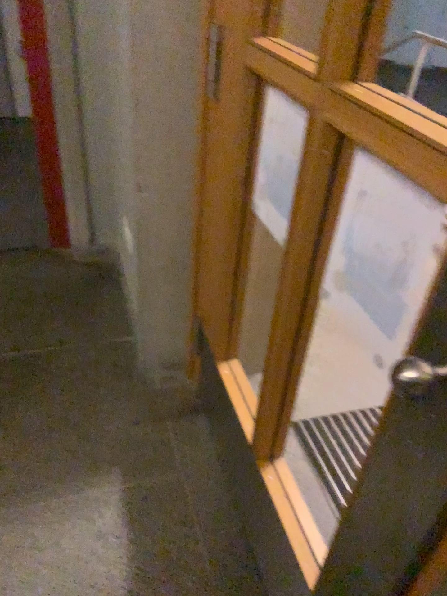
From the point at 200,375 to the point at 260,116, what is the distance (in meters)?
0.93

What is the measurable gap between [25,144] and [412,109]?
3.69 meters

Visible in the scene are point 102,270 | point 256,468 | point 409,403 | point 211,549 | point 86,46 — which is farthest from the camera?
point 102,270

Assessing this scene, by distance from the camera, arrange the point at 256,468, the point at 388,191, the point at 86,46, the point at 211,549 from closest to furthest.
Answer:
the point at 388,191 → the point at 256,468 → the point at 211,549 → the point at 86,46

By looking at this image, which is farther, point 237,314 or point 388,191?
point 237,314

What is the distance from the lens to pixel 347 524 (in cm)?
84

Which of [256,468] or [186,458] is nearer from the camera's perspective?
[256,468]

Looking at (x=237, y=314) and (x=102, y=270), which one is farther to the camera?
(x=102, y=270)

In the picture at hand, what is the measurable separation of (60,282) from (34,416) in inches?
33.4

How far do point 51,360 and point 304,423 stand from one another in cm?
100

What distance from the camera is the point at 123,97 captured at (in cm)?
202

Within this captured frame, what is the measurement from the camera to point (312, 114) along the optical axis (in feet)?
2.60

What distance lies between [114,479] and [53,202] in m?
1.55

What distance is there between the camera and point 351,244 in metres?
0.80

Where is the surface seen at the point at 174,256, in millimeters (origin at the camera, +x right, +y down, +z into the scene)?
(-159, -118, 1655)

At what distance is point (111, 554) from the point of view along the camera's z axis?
1.35 m

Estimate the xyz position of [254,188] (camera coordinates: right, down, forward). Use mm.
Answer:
(74, -246, 1191)

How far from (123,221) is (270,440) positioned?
4.16 ft

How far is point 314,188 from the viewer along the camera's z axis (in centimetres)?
84

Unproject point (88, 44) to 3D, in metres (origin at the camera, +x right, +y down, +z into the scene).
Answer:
(-0.55, -1.02, 2.06)

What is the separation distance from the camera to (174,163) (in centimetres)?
146

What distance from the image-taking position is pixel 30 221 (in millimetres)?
2844

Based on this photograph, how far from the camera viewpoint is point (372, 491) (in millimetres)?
743
